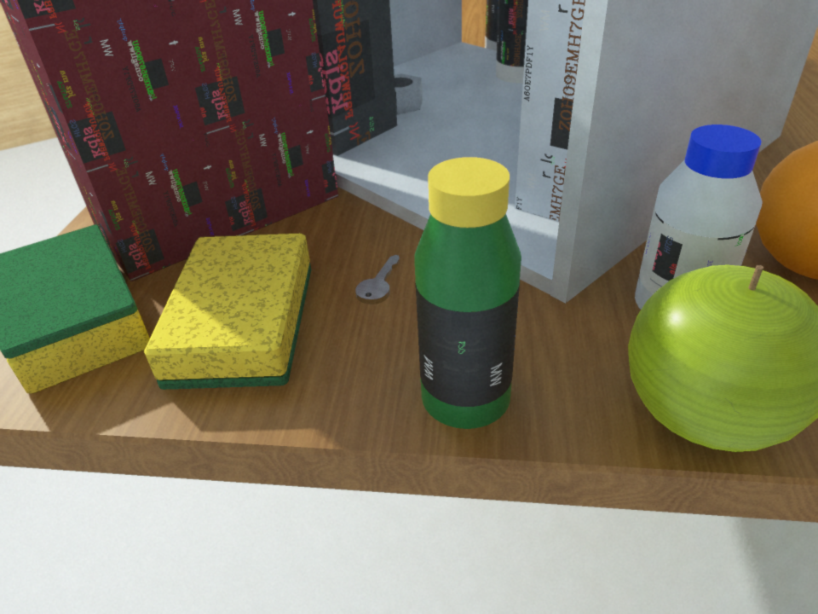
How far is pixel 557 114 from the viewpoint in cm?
36.4

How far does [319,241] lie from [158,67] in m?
0.14

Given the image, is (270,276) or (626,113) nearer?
(626,113)

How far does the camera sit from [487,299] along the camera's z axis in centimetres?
24.4

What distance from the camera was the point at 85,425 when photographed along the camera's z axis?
0.996 ft

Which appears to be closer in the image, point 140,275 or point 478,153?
point 140,275

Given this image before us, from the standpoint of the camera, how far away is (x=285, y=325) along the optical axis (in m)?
0.32

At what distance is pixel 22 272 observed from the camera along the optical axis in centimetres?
35.1

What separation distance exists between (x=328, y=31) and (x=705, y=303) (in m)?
0.32

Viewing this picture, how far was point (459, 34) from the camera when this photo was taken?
2.272 ft

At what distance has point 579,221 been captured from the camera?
1.067 feet

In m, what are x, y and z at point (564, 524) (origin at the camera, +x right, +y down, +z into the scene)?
(0.281, 0.393, 1.142)

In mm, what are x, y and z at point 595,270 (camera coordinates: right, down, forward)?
(108, -21, 366)

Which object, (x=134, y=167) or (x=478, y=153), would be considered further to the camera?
(x=478, y=153)

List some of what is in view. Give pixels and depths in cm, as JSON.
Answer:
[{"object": "key", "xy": [377, 285], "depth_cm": 37.2}, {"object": "sponge", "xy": [233, 314], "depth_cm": 32.1}]

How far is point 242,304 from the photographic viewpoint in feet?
1.07

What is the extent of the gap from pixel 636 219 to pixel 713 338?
0.510 ft

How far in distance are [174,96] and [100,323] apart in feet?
0.44
